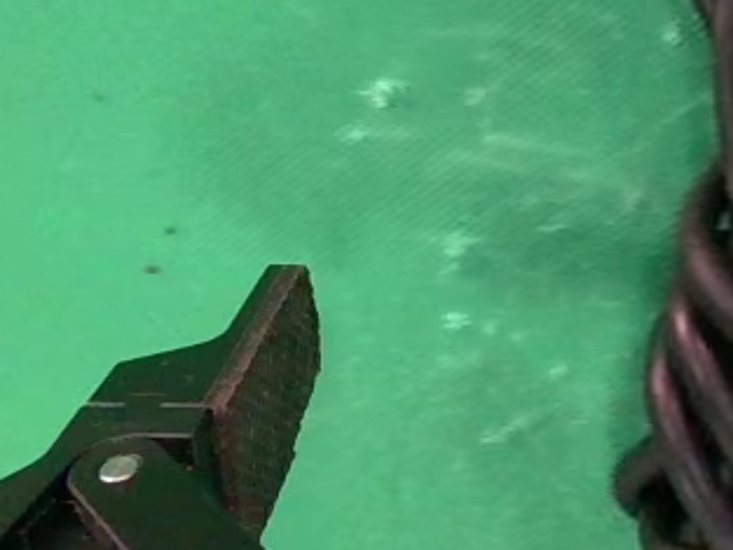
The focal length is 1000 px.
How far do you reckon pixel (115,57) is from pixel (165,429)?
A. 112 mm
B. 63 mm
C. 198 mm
A. 112 mm
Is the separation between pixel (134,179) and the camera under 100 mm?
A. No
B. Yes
A. No
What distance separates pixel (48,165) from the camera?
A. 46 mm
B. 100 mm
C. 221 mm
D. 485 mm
C. 221 mm
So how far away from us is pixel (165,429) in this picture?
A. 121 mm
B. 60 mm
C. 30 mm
A. 121 mm
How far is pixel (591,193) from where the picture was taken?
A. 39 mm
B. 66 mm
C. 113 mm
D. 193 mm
D. 193 mm
